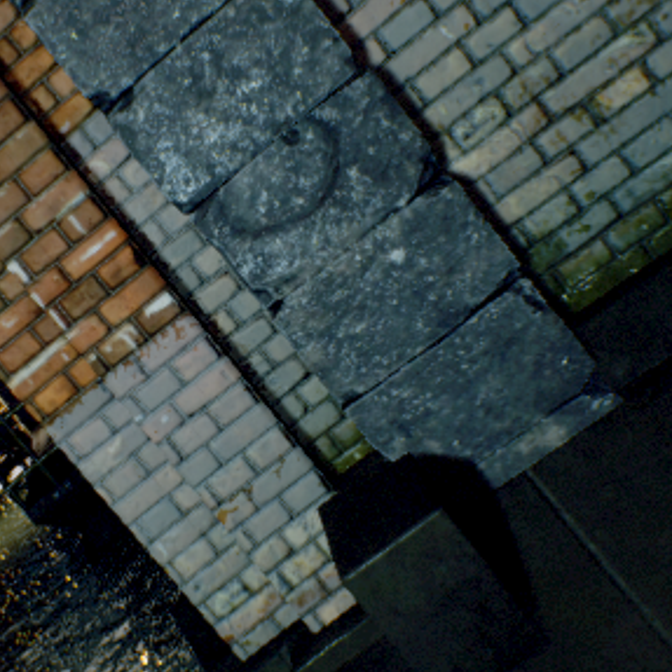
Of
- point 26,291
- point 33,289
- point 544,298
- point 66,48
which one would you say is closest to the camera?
point 66,48

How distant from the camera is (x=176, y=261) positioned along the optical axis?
238cm

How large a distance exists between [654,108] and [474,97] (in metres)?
0.51

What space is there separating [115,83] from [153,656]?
133 inches

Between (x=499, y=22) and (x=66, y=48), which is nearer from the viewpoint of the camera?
(x=66, y=48)

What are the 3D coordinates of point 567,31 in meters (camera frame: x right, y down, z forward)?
(0.65, -0.89, 2.32)

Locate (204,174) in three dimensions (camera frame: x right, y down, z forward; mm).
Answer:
(-394, -477, 2159)

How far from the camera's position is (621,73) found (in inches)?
92.6

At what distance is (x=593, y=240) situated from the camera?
2482 millimetres

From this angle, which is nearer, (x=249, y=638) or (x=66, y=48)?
(x=66, y=48)

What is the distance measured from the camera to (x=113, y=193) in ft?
7.61

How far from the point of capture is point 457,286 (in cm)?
229

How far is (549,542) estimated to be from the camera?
2.26m

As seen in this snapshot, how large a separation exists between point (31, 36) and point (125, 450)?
1.38 meters

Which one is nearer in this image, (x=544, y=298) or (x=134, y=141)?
(x=134, y=141)

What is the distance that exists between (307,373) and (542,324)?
0.73 m

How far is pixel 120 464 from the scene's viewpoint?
2.49 metres

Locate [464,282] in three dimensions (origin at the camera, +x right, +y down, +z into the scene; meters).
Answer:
(0.36, -0.16, 2.29)

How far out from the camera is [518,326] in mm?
2334

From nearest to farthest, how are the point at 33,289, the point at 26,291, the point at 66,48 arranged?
the point at 66,48 < the point at 33,289 < the point at 26,291

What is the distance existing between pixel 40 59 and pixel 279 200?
2.92ft

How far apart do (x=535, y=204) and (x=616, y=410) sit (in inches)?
26.1

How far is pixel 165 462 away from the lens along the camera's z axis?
2.52 meters
